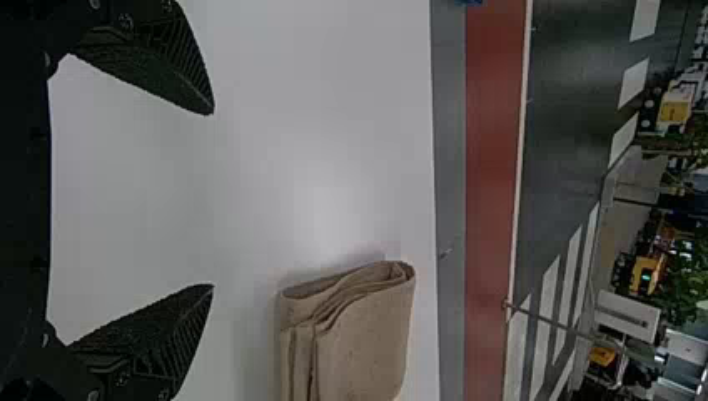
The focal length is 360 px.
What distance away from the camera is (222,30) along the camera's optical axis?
0.282 meters

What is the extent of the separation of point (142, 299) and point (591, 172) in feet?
19.666

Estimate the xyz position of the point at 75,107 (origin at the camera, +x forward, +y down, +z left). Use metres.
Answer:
(0.234, -0.060, 0.182)

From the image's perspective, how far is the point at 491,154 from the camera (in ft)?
8.373

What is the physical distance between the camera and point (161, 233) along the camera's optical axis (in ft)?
0.927

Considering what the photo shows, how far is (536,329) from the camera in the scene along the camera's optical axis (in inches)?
178.69

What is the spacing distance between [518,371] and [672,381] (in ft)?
22.633

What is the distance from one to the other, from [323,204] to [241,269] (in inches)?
4.30

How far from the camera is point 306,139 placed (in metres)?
0.361

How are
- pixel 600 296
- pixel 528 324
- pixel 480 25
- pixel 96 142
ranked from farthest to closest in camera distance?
1. pixel 600 296
2. pixel 528 324
3. pixel 480 25
4. pixel 96 142

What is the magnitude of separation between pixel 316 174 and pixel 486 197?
8.101 ft

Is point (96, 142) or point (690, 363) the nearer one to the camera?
point (96, 142)

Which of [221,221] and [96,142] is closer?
[96,142]

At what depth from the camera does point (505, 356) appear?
3769mm

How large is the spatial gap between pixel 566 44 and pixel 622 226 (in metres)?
5.789

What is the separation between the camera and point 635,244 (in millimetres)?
9328

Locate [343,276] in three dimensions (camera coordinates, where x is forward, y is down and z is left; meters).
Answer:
(0.423, 0.090, 0.013)

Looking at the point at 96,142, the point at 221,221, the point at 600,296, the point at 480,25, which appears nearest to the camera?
the point at 96,142

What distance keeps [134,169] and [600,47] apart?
516.6 cm

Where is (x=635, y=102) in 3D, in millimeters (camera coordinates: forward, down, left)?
(6627, -1782, -5208)

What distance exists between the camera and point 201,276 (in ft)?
1.030

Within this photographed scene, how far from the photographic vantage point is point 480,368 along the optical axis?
10.721 feet

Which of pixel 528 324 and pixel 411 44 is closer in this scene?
pixel 411 44
